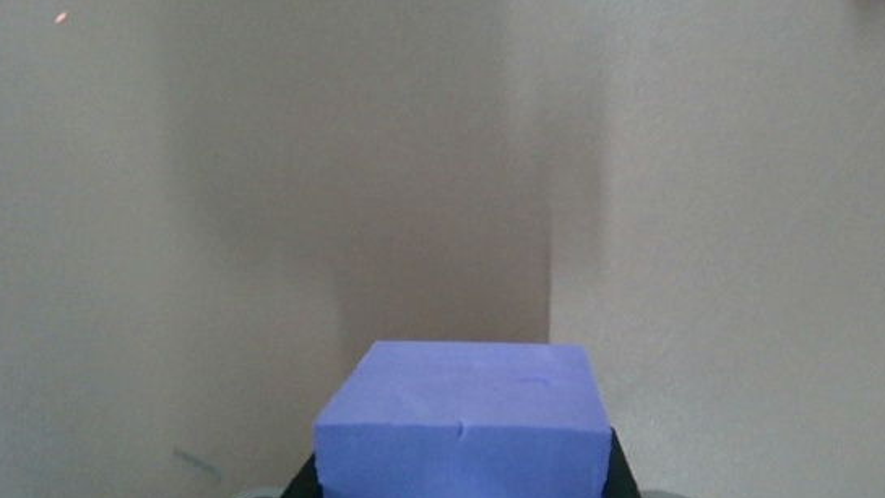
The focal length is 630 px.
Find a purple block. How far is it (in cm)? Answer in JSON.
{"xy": [461, 451], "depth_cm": 12.4}
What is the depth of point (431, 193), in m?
0.215
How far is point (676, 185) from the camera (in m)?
0.214
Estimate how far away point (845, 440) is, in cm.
22.4
